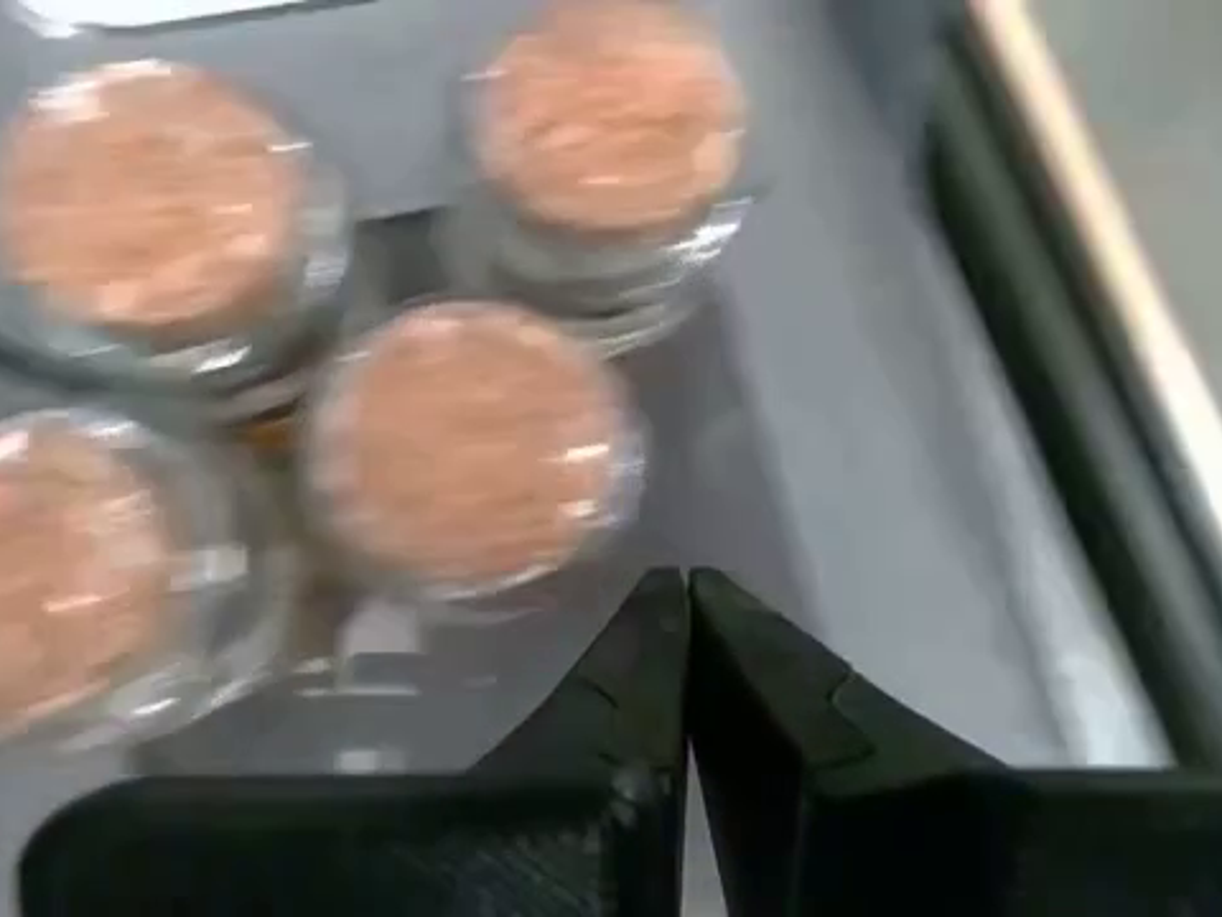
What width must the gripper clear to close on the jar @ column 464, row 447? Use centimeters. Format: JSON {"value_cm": 3.6}
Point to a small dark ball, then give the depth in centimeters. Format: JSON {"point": null, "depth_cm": null}
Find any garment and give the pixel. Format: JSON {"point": null}
